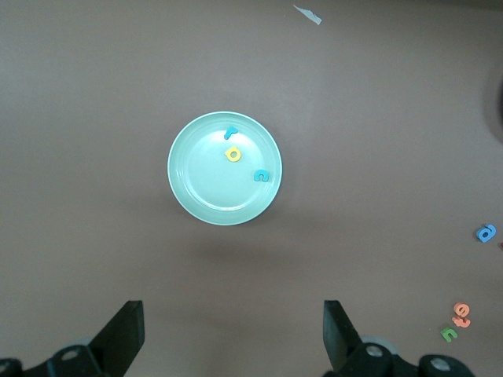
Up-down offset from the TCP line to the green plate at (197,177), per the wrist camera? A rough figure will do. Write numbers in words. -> two inches up
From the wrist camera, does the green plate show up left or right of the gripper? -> left
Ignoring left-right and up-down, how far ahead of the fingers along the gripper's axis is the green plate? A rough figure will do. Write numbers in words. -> fifteen inches
